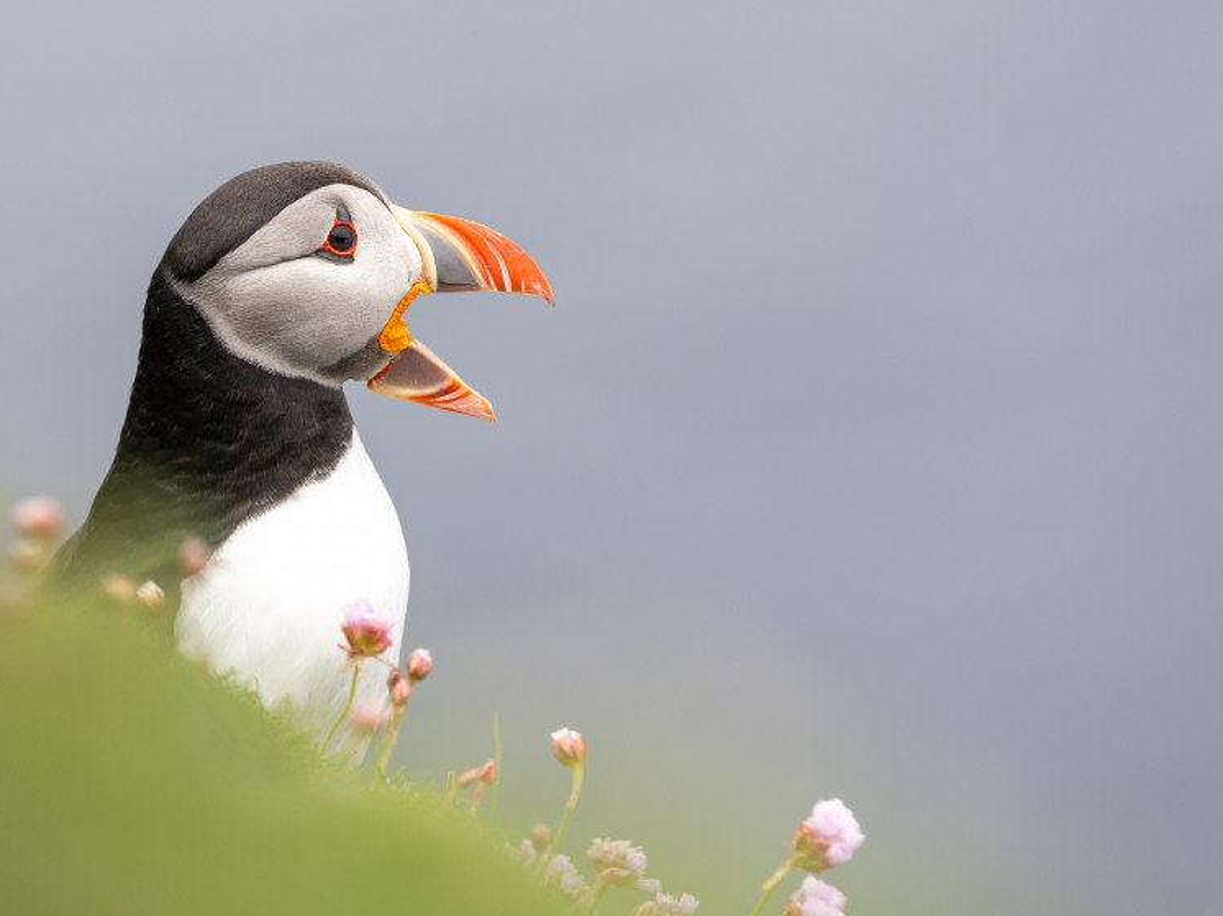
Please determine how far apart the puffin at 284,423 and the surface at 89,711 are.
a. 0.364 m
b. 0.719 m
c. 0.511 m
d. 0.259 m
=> d.
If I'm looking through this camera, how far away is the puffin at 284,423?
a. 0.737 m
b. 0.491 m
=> b.
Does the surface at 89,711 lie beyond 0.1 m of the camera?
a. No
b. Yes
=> b.
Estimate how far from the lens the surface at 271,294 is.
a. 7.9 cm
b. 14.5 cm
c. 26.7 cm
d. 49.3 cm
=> d.
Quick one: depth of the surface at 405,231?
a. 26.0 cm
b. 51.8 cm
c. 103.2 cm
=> b.
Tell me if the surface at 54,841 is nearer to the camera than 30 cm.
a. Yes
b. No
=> a.
